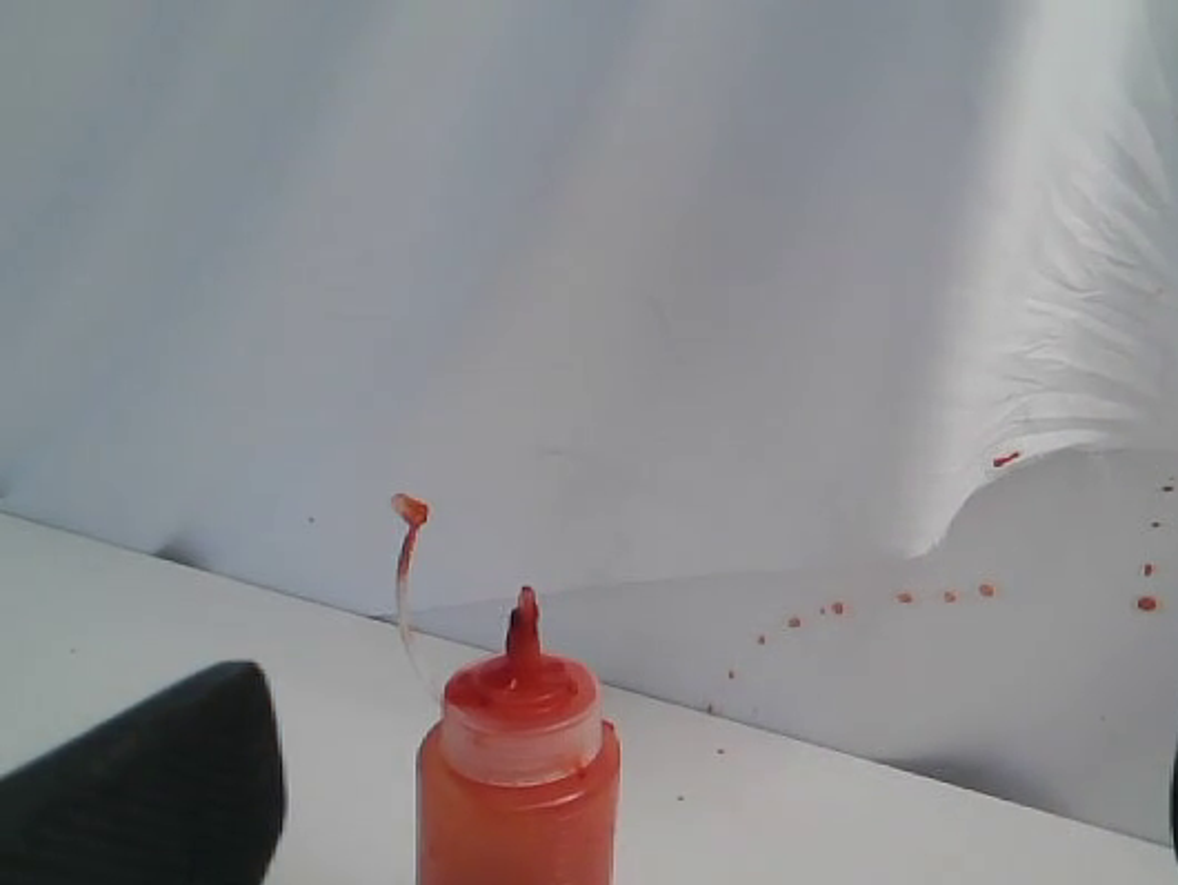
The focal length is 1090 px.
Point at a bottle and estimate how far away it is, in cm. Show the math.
Position in the image: (516, 870)
Edge pixels: (418, 827), (614, 827)
Size in the image = 614 - 418 = 196 px
Real size: about 6.7 cm
Distance = focal length * real size / size in the image = 1090 * 6.7 / 196 = 37.3 cm
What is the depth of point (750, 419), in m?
0.591
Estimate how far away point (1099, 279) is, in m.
0.503
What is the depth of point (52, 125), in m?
0.684
